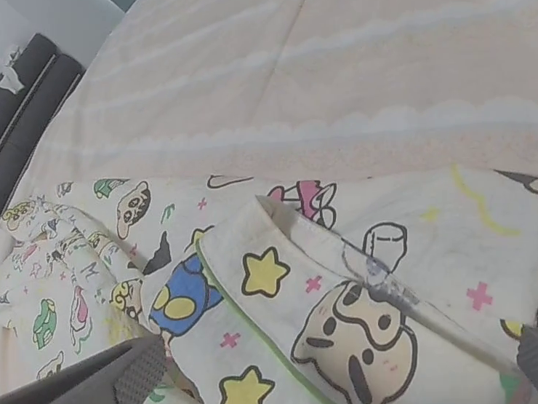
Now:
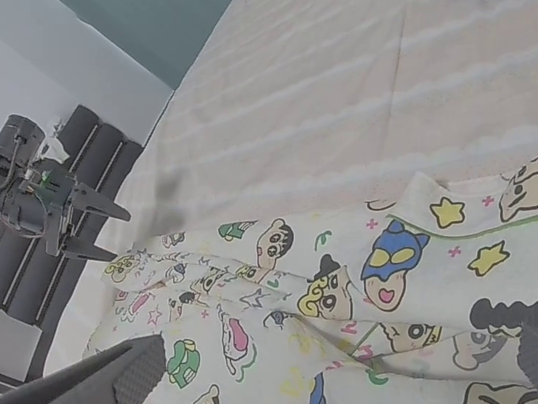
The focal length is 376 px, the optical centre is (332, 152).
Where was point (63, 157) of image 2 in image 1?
[17, 87]
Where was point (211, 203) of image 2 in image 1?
[104, 153]
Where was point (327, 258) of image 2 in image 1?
[164, 235]
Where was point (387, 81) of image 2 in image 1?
[282, 32]
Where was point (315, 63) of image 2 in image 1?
[228, 6]
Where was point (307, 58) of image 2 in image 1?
[224, 0]
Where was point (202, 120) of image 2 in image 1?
[124, 60]
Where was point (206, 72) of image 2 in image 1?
[144, 7]
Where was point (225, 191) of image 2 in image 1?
[118, 141]
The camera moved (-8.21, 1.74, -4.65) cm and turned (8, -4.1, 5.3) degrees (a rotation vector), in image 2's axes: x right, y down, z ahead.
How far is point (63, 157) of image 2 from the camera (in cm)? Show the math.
In image 1: (17, 87)
Lens distortion: too large to triangulate
Depth by eye ≈ 180.1 cm
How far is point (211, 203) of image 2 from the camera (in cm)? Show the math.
In image 1: (104, 153)
Lens distortion: too large to triangulate
Depth by eye ≈ 46.4 cm
